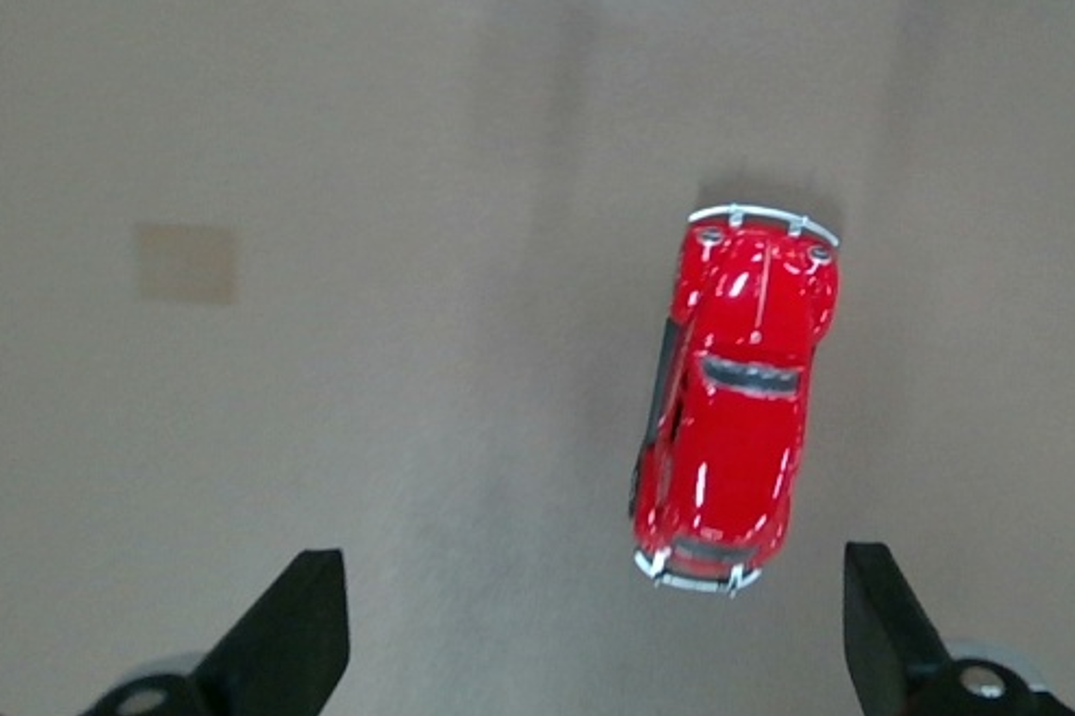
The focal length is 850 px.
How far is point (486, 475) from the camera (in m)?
0.26
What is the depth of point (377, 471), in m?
0.26
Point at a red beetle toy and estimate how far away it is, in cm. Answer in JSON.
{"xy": [760, 268], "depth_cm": 23.5}
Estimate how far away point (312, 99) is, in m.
0.24
